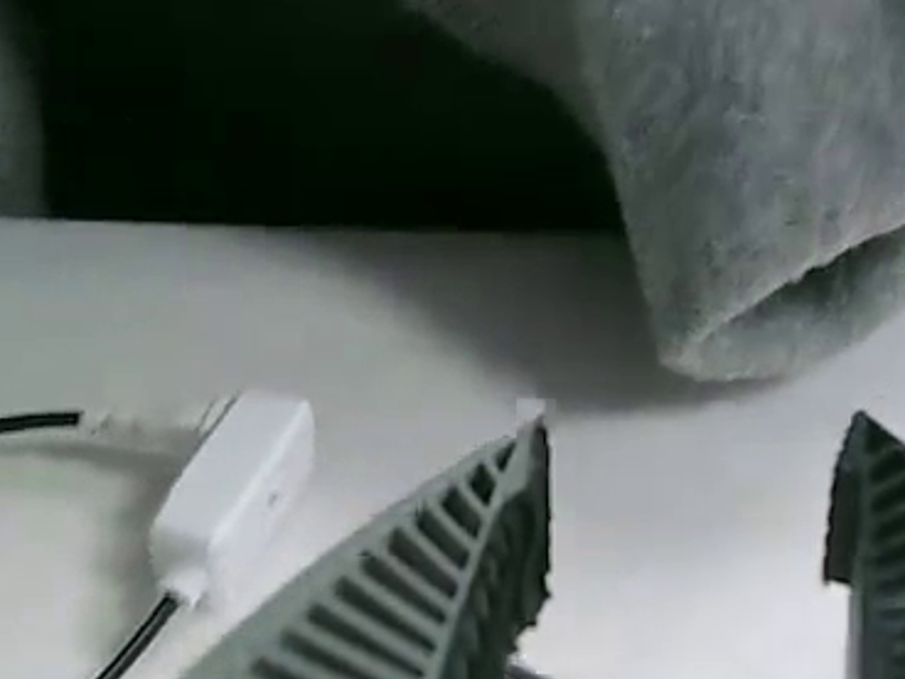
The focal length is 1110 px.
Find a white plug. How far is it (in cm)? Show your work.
Location: (225, 510)
Opposite edges: (168, 592), (296, 399)
Span in the image = sqrt((296 - 168)^2 + (592 - 399)^2) = 232 px
True span: about 5.5 cm
Depth = focal length * true span / span in the image = 1110 * 5.5 / 232 = 26.3 cm
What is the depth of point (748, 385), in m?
0.336
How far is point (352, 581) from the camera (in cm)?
10.1
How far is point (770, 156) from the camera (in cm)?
30.3
